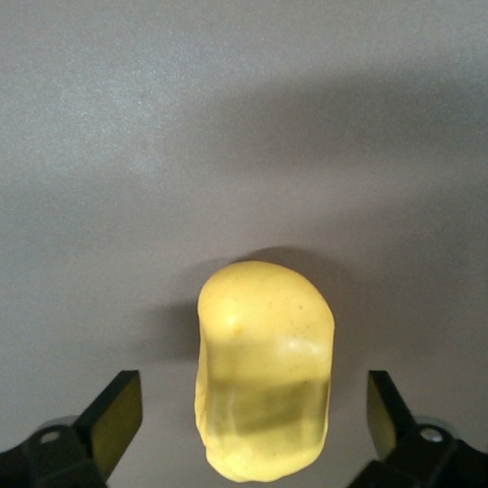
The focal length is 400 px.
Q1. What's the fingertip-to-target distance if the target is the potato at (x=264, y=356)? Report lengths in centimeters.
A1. 3.2 cm.

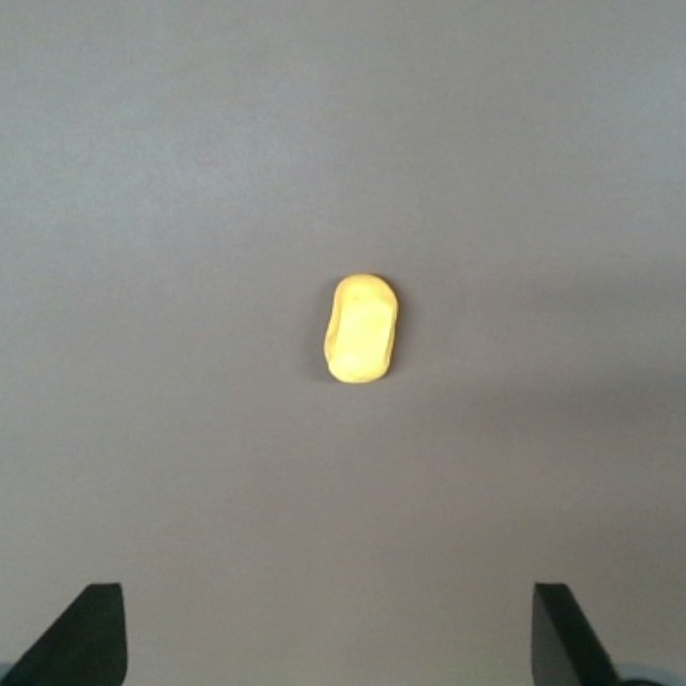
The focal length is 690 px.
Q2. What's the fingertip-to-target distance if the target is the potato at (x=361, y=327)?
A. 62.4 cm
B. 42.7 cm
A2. B.

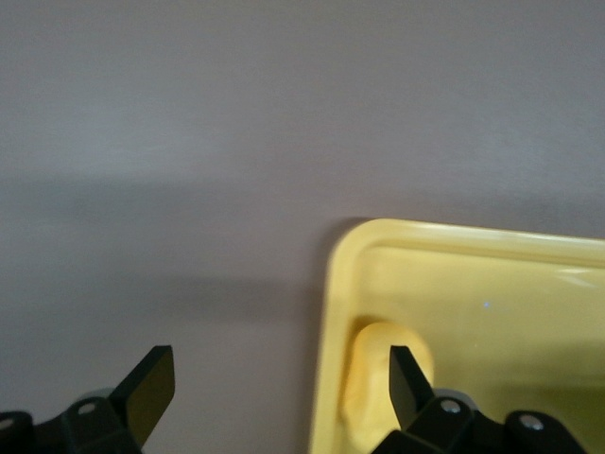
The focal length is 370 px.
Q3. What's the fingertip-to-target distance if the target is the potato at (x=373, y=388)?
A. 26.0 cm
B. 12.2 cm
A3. B.

